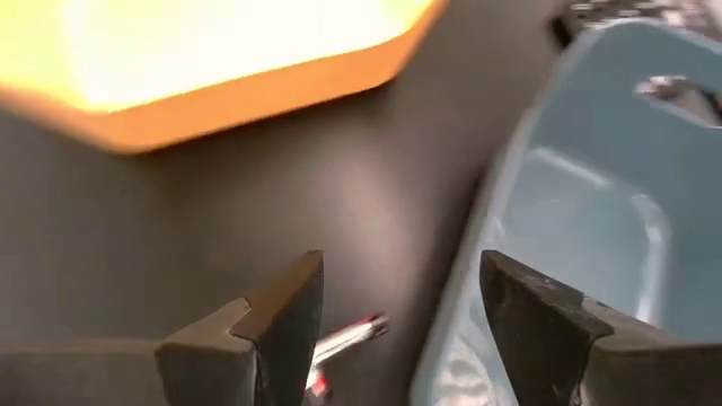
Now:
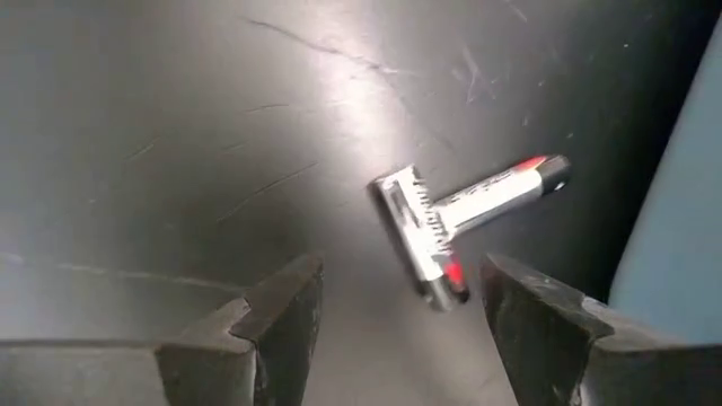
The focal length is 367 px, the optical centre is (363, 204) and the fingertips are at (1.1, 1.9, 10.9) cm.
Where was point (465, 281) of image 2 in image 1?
[329, 385]
